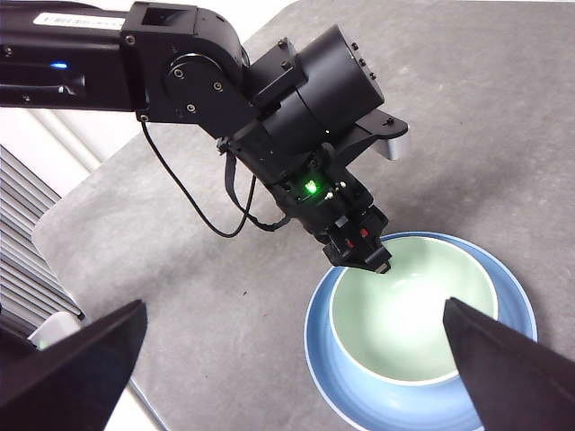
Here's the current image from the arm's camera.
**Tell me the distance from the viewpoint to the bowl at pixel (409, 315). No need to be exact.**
389 millimeters.

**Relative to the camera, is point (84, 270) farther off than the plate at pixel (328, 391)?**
yes

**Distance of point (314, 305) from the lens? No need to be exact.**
I'd estimate 408 millimeters.

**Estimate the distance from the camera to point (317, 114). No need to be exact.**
Depth: 266 millimeters.

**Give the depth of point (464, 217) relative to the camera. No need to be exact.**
Estimated at 441 millimeters.

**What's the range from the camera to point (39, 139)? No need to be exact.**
The camera is 1346 millimeters from point (39, 139).

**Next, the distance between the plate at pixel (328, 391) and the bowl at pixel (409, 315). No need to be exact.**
Close to 104 millimeters.

